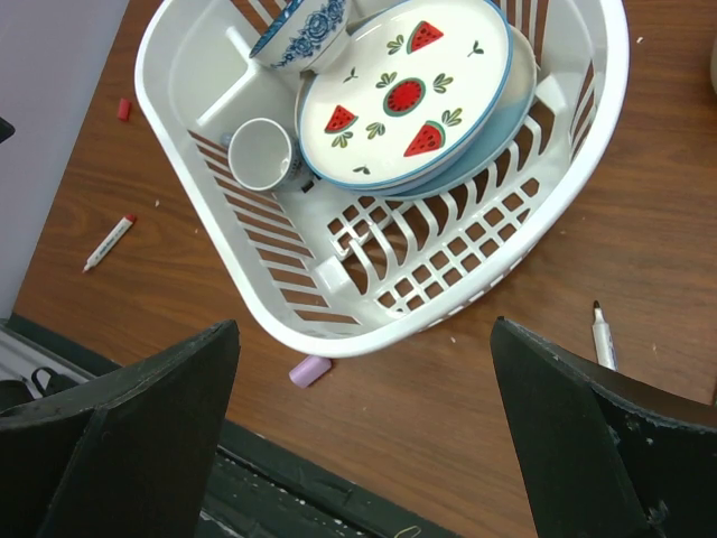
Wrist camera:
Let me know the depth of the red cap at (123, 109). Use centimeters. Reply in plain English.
Close to 65.1cm.
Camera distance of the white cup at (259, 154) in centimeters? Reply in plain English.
43.6cm, roughly.
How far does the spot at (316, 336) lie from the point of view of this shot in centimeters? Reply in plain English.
Its depth is about 29.2cm.
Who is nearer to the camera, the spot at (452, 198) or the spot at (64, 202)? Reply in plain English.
The spot at (452, 198) is closest.
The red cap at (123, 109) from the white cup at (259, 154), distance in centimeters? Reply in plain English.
Roughly 35.9cm.
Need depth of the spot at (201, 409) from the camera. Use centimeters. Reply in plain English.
11.7cm, roughly.
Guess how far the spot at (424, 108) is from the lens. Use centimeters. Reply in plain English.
Looks like 37.5cm.
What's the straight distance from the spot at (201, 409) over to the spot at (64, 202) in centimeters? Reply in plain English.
It comes to 71.7cm.
